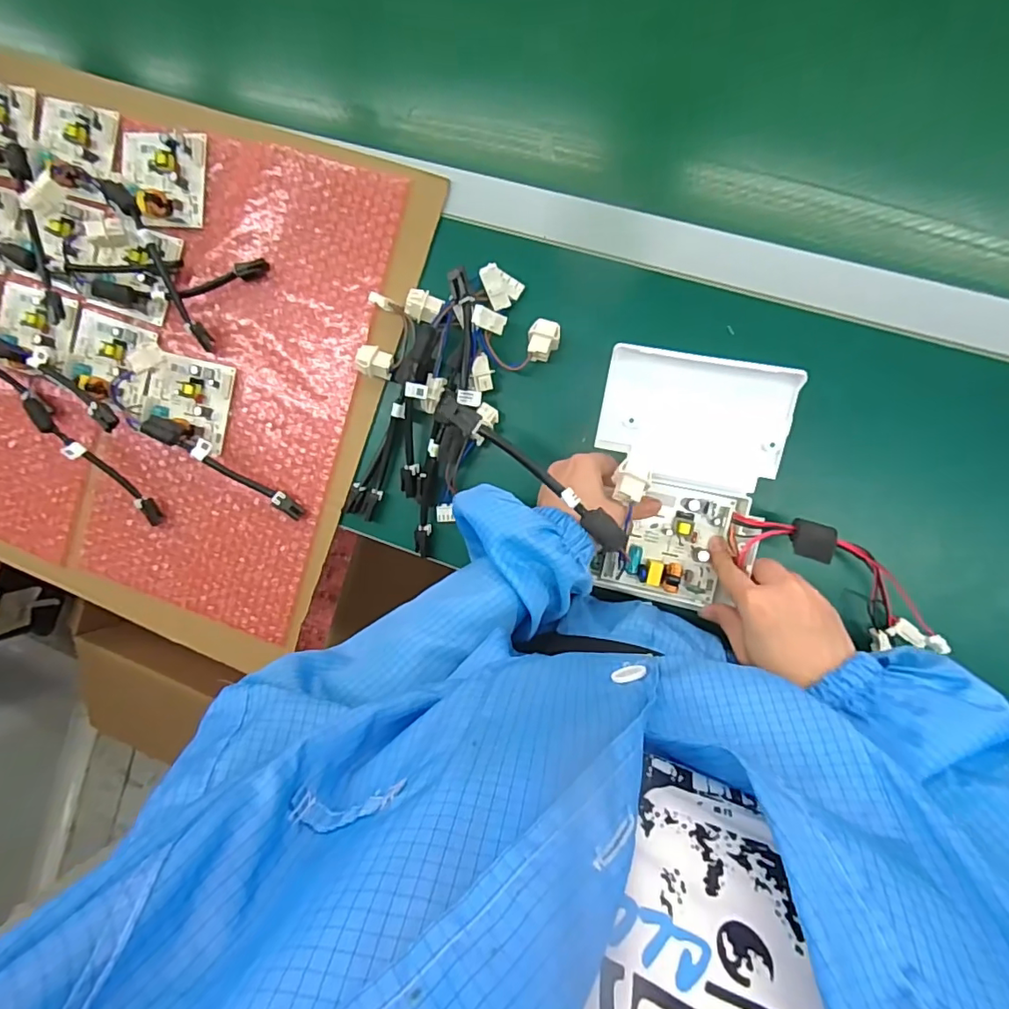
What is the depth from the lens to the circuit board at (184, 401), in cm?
51.4
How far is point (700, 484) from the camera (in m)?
0.38
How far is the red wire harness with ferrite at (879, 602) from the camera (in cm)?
40.3
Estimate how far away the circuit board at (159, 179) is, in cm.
50.9
